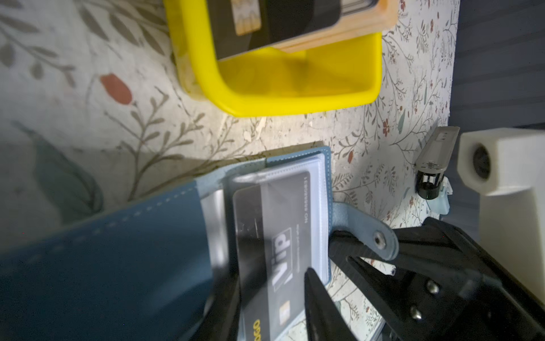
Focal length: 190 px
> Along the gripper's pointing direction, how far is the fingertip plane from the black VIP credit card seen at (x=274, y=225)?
about 0.015 m
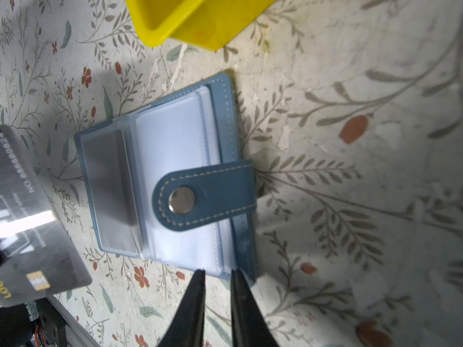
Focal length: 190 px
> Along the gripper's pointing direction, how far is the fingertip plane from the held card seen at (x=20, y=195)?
about 0.015 m
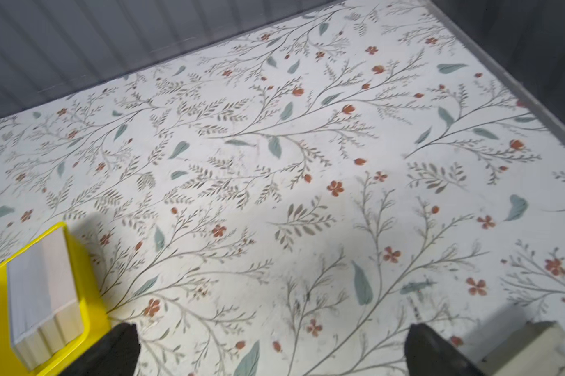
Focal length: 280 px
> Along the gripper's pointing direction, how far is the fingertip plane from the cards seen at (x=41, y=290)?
about 0.111 m
